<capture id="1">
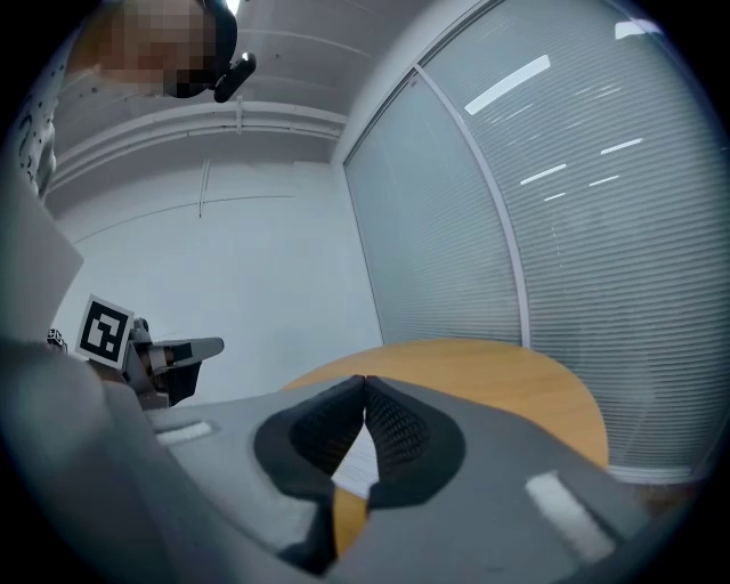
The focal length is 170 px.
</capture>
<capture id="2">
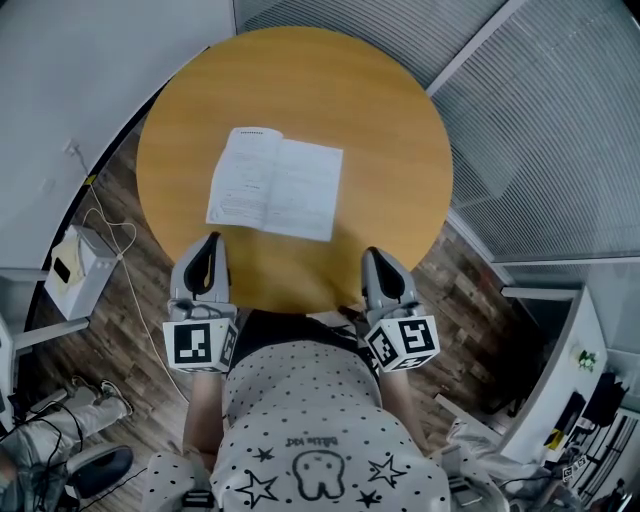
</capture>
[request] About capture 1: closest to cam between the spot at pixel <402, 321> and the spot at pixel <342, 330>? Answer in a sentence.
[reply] Between the spot at pixel <402, 321> and the spot at pixel <342, 330>, the lens is nearest to the spot at pixel <402, 321>.
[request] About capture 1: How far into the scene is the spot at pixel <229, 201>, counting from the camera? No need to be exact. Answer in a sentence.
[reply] As far as I can tell, the spot at pixel <229, 201> is 1.3 m from the camera.
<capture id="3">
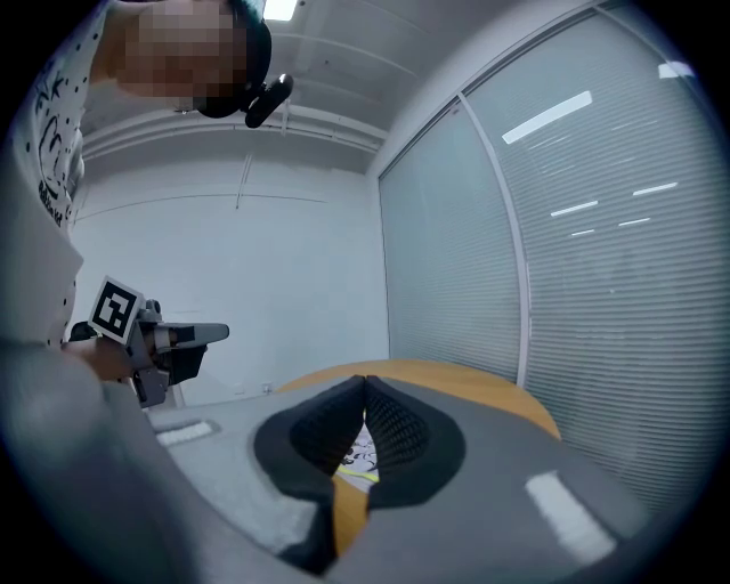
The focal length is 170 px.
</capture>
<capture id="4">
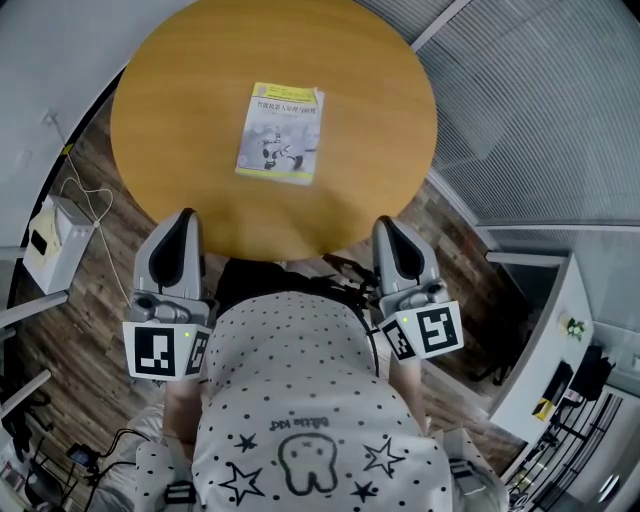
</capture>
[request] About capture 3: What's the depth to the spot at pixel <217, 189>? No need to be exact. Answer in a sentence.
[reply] As far as I can tell, the spot at pixel <217, 189> is 1.3 m from the camera.
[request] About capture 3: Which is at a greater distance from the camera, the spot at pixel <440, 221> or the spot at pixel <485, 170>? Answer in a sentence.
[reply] Comparing the spot at pixel <485, 170> and the spot at pixel <440, 221>, the more distant object is the spot at pixel <440, 221>.
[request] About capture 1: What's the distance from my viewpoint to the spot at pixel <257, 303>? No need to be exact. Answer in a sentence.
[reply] The estimated depth of the spot at pixel <257, 303> from the camera is 1.3 m.
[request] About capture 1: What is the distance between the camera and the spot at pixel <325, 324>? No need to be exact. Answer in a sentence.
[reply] As far as I can tell, the spot at pixel <325, 324> is 1.5 m from the camera.
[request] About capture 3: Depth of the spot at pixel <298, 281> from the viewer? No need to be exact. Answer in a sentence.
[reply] Measured from the camera, the spot at pixel <298, 281> is 1.5 m away.
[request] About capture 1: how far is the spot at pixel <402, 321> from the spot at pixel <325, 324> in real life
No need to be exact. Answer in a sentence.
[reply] distance from the spot at pixel <325, 324> to the spot at pixel <402, 321> is roughly 0.7 m
